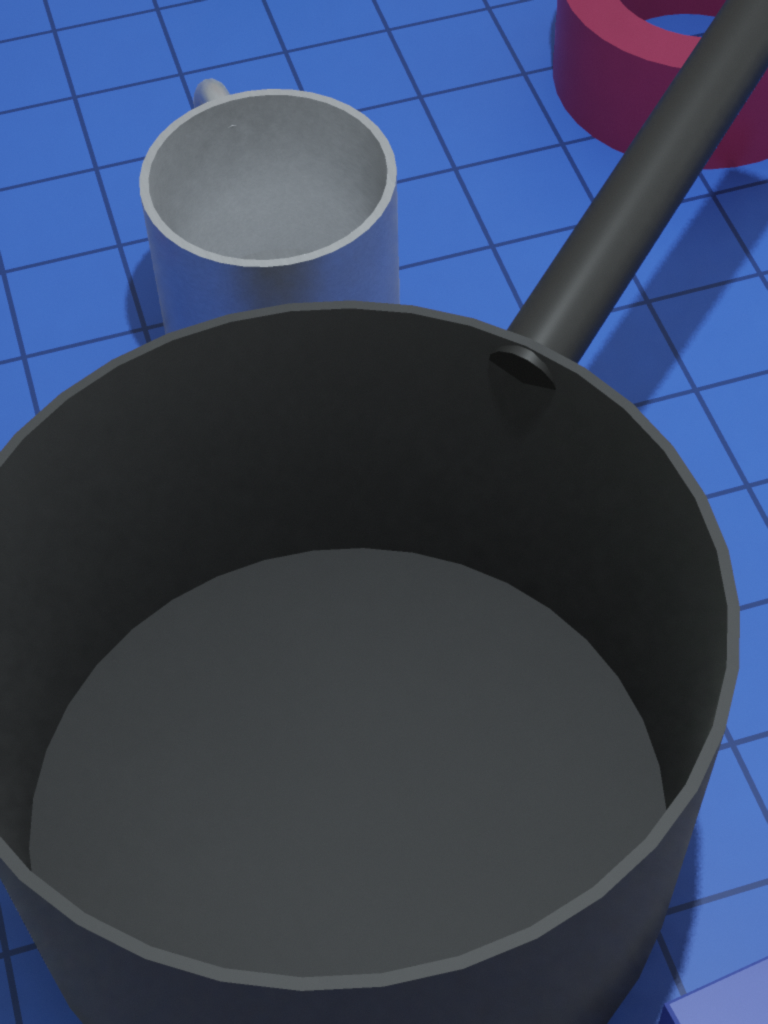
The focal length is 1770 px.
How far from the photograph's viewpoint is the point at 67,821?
1.720ft

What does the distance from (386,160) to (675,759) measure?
218 mm

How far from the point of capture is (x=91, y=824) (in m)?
0.523

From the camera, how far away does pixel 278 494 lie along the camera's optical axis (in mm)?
554

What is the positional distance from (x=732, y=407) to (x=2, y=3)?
1.204 ft

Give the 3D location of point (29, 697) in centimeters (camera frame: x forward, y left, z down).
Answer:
(51.7, 10.3, 5.4)

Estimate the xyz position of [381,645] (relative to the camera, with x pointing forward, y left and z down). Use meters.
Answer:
(0.558, 0.001, 0.042)

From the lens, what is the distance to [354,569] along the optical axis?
576mm

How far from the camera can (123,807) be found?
52.6 centimetres

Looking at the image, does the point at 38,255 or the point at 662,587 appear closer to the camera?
the point at 662,587

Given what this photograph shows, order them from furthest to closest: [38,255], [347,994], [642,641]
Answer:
1. [38,255]
2. [642,641]
3. [347,994]

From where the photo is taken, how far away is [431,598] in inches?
22.37

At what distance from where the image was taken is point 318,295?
0.571 meters

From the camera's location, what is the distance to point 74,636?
535mm

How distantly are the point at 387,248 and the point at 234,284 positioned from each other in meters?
0.055

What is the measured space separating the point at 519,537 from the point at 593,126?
0.729ft

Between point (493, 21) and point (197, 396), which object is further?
point (493, 21)
